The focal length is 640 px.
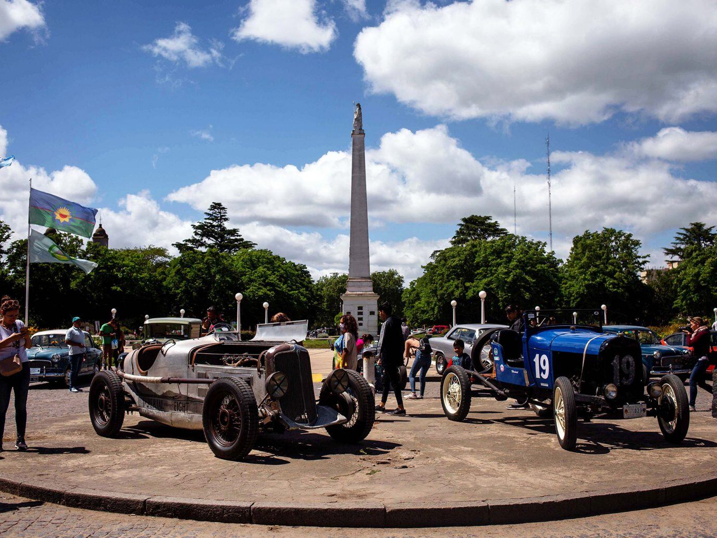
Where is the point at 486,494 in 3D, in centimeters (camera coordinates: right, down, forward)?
(114, 202, 572)

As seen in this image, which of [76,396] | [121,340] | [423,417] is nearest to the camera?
[423,417]

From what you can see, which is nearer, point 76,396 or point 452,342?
point 76,396

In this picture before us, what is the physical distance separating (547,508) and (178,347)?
214 inches

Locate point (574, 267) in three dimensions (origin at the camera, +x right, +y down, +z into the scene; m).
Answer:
(21.41, -0.12, 63.35)

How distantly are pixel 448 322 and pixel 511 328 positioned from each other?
53.9 meters

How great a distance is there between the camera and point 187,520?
5374 mm

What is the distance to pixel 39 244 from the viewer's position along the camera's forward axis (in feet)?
81.3

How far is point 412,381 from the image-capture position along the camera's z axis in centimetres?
1405

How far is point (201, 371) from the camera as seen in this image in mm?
8397

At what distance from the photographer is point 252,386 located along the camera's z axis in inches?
304

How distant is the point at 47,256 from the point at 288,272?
4794 centimetres

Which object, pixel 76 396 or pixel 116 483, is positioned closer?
pixel 116 483

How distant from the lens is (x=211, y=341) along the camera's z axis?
894 cm

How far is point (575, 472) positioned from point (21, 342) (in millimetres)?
6647

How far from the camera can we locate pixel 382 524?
17.2 ft

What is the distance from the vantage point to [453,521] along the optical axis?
5262 mm

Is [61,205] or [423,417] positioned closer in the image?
[423,417]

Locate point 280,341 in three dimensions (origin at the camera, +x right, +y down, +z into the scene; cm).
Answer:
(-104, 96, 848)

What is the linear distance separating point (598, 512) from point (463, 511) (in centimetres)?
128

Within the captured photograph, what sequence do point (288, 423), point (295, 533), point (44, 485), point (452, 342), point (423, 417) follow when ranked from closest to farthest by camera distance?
point (295, 533), point (44, 485), point (288, 423), point (423, 417), point (452, 342)

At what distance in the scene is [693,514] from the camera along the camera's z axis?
558 centimetres

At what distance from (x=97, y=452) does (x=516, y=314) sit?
6490 mm
